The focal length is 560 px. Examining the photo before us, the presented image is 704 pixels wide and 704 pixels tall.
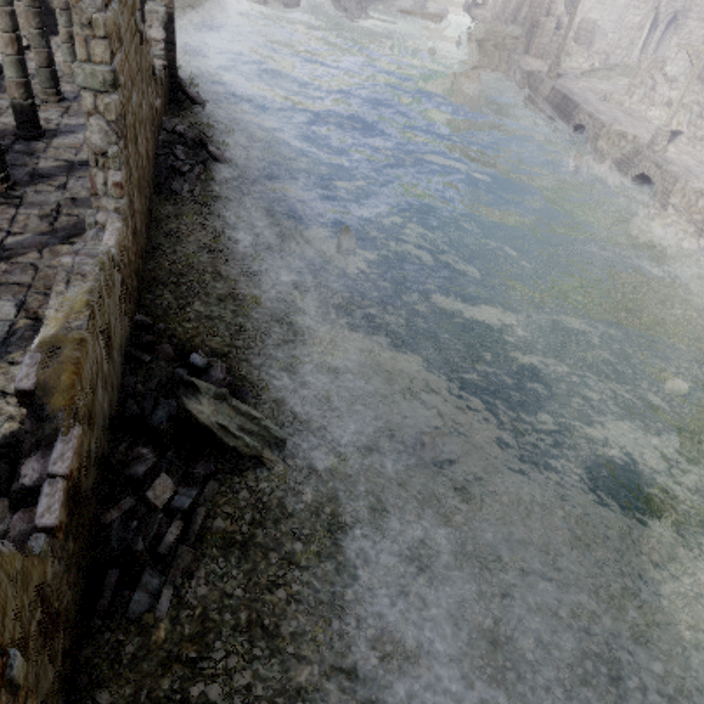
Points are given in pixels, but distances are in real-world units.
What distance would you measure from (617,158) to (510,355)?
20837 mm

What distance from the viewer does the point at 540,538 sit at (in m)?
11.7

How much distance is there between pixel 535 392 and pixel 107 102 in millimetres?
12552

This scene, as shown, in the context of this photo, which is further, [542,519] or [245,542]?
[542,519]

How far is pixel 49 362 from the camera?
284 inches

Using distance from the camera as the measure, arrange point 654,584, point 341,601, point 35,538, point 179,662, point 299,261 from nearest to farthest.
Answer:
point 35,538 → point 179,662 → point 341,601 → point 654,584 → point 299,261

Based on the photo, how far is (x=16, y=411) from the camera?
26.6 ft

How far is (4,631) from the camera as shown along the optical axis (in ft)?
15.0

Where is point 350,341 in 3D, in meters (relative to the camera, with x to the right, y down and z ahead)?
(-0.06, -0.23, 16.26)

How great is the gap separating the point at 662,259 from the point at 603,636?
19.0 m

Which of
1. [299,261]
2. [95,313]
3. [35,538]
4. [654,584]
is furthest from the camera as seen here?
[299,261]

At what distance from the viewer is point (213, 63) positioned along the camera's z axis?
3674 centimetres

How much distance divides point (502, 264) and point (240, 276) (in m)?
10.7

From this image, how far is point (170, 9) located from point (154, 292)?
17086 mm

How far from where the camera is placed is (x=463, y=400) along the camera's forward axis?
49.6ft

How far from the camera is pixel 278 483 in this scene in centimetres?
1098

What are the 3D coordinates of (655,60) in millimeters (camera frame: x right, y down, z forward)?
(20021, -18975, 39352)

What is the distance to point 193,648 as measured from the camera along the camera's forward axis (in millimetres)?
7774

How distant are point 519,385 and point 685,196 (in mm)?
17981

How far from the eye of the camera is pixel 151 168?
1840cm

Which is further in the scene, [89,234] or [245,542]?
[89,234]

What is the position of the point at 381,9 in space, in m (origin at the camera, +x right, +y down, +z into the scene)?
(2.98, -34.77, 61.33)

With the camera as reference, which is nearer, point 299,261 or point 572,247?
point 299,261
